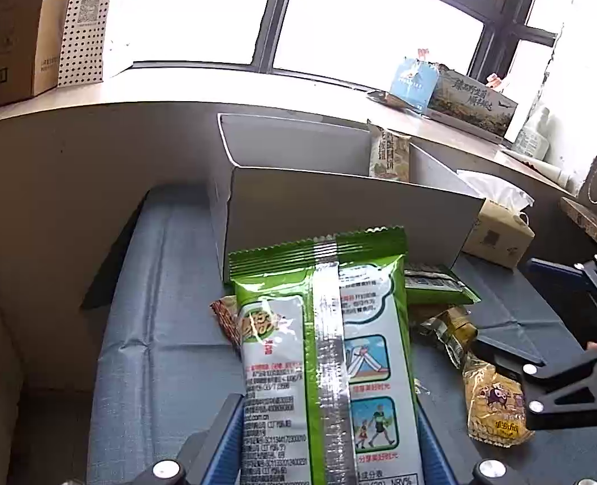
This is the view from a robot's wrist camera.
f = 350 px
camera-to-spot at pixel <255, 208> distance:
12 inches
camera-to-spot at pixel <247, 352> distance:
5 inches
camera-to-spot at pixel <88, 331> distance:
24 inches
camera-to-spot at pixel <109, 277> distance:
22 inches
